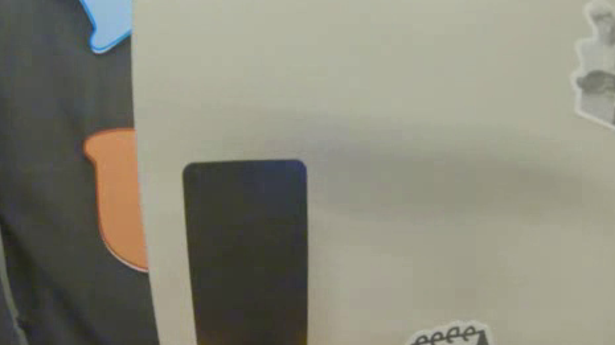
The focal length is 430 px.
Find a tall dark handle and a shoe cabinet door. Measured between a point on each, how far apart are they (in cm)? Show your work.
Tall dark handle: pixel (246, 327), depth ≈ 12.0 cm
Shoe cabinet door: pixel (455, 176), depth ≈ 15.4 cm
Gap across the image ≈ 9.8 cm
Depth gap = 15.4 - 12.0 = 3.4 cm
Distance = sqrt(gap across the image^2 + depth gap^2) = sqrt(9.8^2 + 3.4^2) = 10.4 cm
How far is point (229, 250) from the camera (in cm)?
11.8
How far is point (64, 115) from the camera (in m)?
0.853
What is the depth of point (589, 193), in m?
0.154
